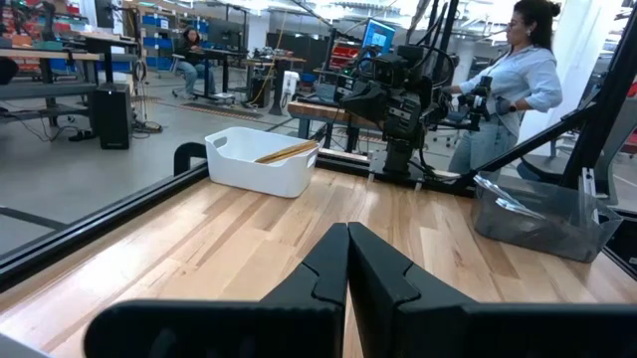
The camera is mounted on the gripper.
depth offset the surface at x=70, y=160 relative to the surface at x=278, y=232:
236.1 centimeters
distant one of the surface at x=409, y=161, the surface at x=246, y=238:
The surface at x=409, y=161
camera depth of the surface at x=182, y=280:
35.0 centimeters
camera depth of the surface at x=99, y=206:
216.9 centimeters
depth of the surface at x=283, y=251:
43.1 centimeters
